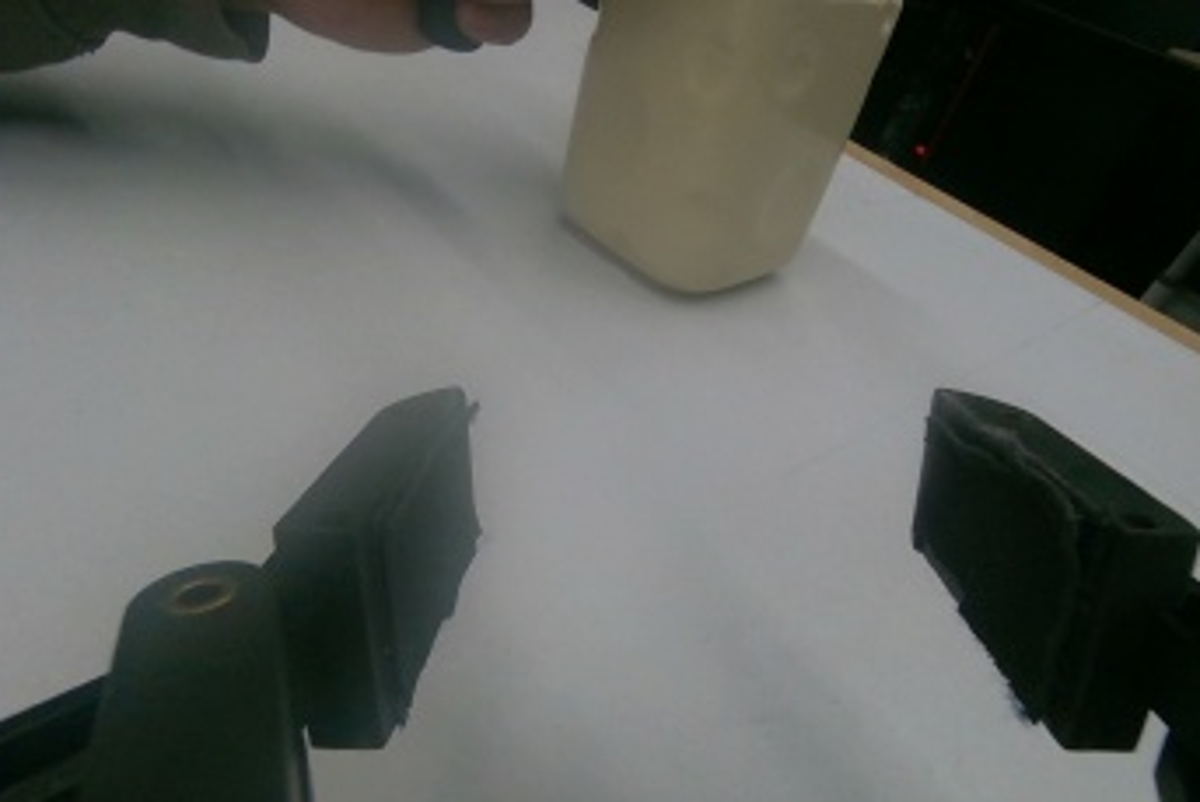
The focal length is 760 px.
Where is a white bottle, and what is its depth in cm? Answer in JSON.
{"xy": [725, 78], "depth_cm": 22.6}
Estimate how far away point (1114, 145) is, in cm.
141.4
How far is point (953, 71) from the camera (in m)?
1.81
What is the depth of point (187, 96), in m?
0.31
